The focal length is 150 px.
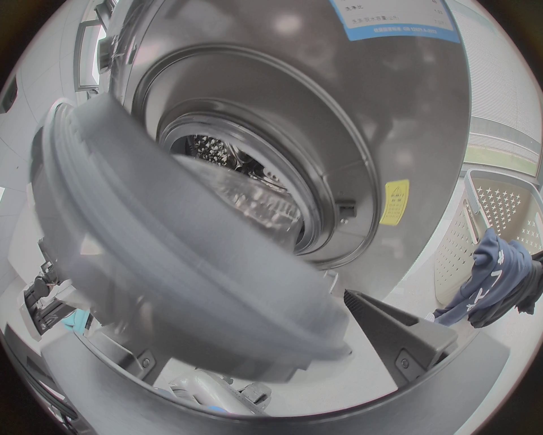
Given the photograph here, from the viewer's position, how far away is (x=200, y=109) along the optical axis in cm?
11.9

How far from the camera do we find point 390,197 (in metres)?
0.104

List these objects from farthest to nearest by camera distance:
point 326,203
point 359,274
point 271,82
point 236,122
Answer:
1. point 359,274
2. point 326,203
3. point 236,122
4. point 271,82

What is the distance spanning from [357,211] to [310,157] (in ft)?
0.242

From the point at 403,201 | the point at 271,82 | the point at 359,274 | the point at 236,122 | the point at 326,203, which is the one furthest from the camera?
the point at 359,274

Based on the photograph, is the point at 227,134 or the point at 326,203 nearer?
the point at 227,134

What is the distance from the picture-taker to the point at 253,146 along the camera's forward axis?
0.132 meters

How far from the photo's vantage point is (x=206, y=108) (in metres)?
0.117

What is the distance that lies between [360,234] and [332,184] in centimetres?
8.0

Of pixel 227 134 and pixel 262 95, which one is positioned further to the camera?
pixel 227 134

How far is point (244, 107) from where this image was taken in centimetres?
10.4

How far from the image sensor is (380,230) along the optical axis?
139 mm

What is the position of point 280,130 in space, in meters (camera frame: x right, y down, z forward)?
(0.007, -0.071, 0.109)

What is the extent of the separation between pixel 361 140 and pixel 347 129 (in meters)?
0.012

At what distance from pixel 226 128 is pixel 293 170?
7.8 centimetres

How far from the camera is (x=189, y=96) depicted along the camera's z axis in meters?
0.107

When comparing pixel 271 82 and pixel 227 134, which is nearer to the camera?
pixel 271 82

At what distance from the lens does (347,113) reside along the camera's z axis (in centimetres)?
7.4

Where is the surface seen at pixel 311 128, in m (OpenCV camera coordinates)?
(0.029, -0.065, 0.095)

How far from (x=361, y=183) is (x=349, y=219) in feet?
0.171

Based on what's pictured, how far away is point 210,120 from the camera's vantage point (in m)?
0.126

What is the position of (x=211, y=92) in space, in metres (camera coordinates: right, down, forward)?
(-0.053, -0.109, 0.098)

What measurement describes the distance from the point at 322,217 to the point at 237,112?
0.479 feet
